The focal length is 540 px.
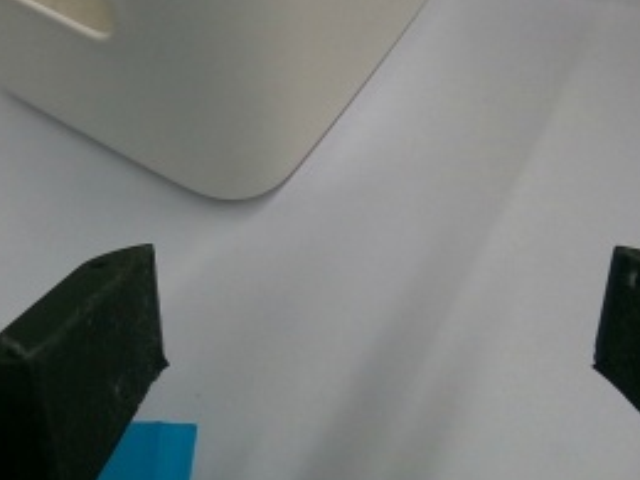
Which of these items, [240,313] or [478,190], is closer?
[240,313]

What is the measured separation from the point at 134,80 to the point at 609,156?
8.98 inches

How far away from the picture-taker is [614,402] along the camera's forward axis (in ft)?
0.68

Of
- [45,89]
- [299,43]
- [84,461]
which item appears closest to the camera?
[84,461]

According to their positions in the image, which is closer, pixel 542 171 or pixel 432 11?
pixel 542 171

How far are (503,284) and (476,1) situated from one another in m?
0.19

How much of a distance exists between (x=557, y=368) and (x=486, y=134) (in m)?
0.12

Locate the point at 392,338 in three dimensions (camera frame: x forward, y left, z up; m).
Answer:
(0.215, -0.029, -0.040)

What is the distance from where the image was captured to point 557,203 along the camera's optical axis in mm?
252

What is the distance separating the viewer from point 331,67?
217 millimetres

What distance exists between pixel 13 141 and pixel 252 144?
130 mm

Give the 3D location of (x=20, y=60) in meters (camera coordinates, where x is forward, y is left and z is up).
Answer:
(0.214, 0.119, 0.072)

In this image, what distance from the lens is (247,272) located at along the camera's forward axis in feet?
0.74

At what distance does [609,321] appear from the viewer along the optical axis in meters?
0.09

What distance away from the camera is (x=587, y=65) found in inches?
11.82

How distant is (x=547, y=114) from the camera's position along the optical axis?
28.0cm

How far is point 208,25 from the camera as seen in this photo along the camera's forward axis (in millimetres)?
146

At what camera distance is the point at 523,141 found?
0.27 meters

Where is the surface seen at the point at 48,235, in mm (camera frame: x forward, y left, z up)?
(228, 115, 2)

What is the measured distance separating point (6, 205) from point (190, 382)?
0.12 meters

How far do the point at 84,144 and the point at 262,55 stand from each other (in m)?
0.13

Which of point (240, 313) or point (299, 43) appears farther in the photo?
point (240, 313)

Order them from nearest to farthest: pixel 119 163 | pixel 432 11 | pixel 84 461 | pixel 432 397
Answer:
pixel 84 461, pixel 432 397, pixel 119 163, pixel 432 11
